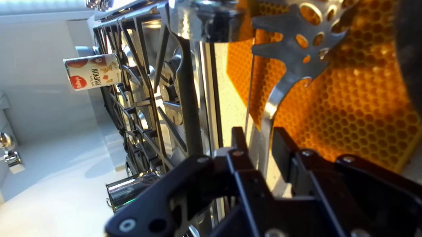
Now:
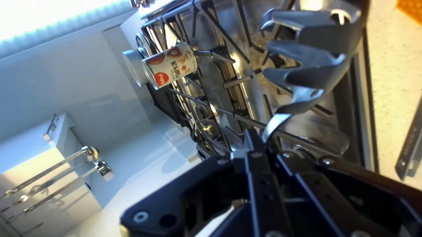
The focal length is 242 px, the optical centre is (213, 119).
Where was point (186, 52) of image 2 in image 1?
[111, 63]
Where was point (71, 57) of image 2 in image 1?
[25, 37]
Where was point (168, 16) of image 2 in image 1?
[106, 25]
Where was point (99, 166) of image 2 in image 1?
[9, 156]
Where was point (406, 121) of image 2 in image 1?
hidden
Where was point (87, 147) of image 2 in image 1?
[1, 133]
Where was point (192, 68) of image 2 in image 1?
[116, 80]
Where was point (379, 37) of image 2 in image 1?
[224, 94]
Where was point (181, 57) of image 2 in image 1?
[105, 66]
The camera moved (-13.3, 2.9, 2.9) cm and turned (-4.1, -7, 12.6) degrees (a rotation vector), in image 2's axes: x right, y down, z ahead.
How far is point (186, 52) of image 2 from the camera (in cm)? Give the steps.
In image 1: (111, 63)
Lens distortion: small
Without the rotation = (111, 63) rotated by (4.1, 7, -12.6) degrees = (132, 67)
Shift in x = 132 - 186 = -54 px
Pixels from centre = 132 - 213 = -81 px
Depth = (focal length · move right - pixels from centre · move ahead) / shift = (242 · (-13.3) - (-81) · 2.9) / (-54) = (-3218.6 - (-234.9)) / (-54) = -2983.7 / (-54) = 55.3 cm
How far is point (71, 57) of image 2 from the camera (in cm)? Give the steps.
In image 1: (25, 37)
Lens distortion: small
Without the rotation = (25, 37) rotated by (4.1, 7, -12.6) degrees = (51, 63)
Shift in x = 51 - 71 = -20 px
Pixels from centre = 51 - 213 = -162 px
Depth = (focal length · move right - pixels from centre · move ahead) / shift = (242 · (-13.3) - (-162) · 2.9) / (-20) = (-3218.6 - (-469.8)) / (-20) = -2748.8 / (-20) = 137.4 cm
